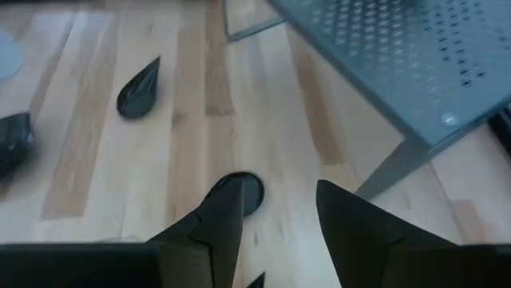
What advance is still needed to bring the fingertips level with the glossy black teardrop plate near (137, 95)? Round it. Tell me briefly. 25 cm or so.
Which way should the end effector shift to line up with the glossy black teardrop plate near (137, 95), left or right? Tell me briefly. Hmm, left.
